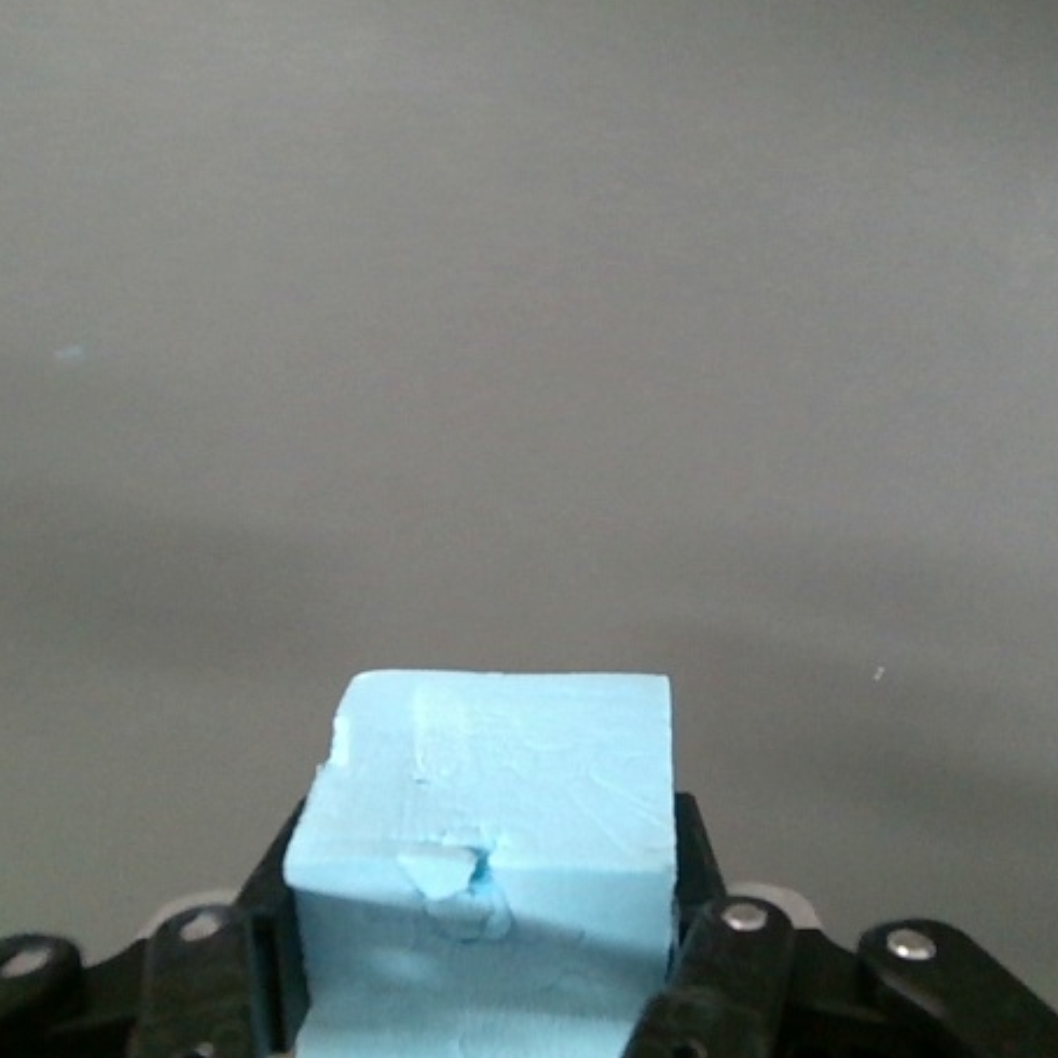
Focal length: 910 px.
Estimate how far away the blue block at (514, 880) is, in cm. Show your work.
Physical span ~ 5.2 cm
Edges: (286, 880), (672, 880)
Span in the image = 672 - 286 = 386 px
Depth = focal length * physical span / span in the image = 910 * 5.2 / 386 = 12.3 cm
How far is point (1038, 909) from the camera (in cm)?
46.3
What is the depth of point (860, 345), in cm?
39.4
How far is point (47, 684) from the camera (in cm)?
45.6
